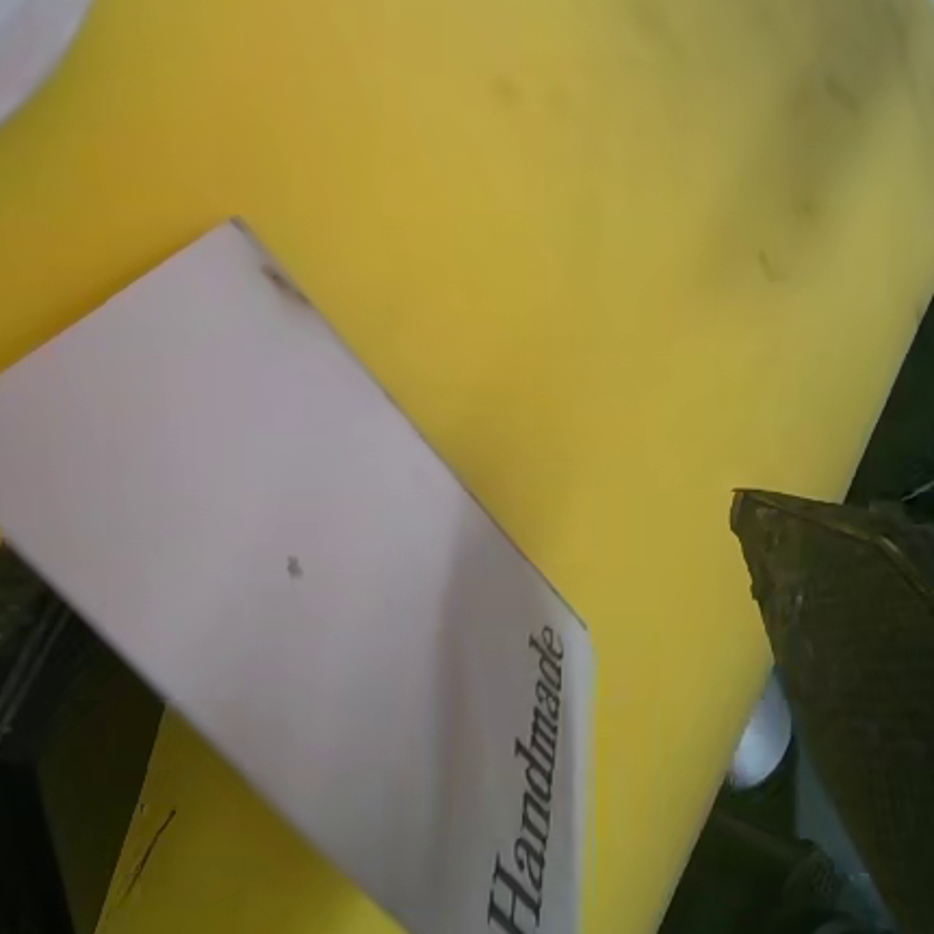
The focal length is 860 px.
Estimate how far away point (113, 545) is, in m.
0.07
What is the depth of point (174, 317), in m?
0.10
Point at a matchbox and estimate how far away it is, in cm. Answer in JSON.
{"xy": [278, 590], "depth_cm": 7.9}
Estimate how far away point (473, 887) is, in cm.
8.3
